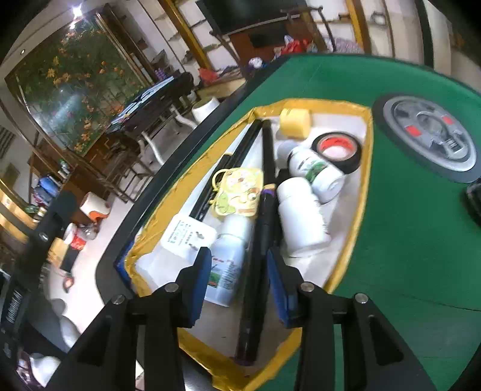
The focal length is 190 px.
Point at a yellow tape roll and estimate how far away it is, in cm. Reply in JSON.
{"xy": [296, 122], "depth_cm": 21.4}
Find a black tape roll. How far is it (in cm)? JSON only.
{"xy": [337, 149], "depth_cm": 18.6}
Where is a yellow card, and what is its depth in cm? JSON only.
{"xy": [237, 192], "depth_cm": 17.6}
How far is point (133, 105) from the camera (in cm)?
146.6
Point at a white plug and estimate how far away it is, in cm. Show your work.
Pixel: (188, 235)
Endpoints: (178, 256), (198, 220)
Apparent span = √((198 − 178)² + (256 − 220)²) = 41 px
Real span ≈ 3.9 cm
Depth = focal length × real span / apparent span = 190 × 3.9 / 41 = 18.1 cm
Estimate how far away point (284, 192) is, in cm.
15.3
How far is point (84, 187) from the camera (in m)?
1.837
